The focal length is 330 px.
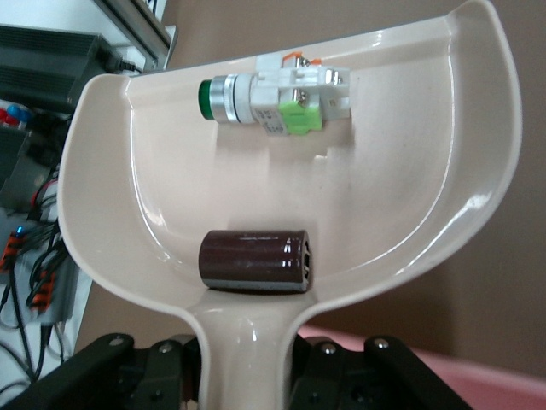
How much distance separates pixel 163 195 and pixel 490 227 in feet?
1.044

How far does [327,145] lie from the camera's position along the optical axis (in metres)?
0.169

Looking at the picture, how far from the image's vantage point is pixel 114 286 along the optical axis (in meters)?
0.123

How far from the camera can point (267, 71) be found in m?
0.155

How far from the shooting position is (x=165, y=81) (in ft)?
0.656

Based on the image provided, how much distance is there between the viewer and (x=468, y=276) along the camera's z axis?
1.070 ft

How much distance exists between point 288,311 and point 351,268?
0.144 ft

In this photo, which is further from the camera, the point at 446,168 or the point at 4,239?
the point at 4,239

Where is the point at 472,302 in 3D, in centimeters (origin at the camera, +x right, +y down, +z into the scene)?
(19.1, 9.2, 31.9)

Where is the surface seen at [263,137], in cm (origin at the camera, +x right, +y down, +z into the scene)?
(-0.7, -3.9, 18.1)

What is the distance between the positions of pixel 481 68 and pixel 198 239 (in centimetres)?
15.5

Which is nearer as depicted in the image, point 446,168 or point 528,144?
point 446,168

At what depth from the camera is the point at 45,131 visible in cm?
48.9

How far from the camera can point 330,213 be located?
0.161 m

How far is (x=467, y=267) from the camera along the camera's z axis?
32.8cm

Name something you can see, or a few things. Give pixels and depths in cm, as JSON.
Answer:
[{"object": "white component", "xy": [273, 97], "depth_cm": 14.9}, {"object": "dustpan", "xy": [409, 171], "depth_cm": 15.5}, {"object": "brown capacitor", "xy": [254, 260], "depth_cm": 13.5}]

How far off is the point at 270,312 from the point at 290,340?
0.045 ft

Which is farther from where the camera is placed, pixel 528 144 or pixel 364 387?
pixel 528 144
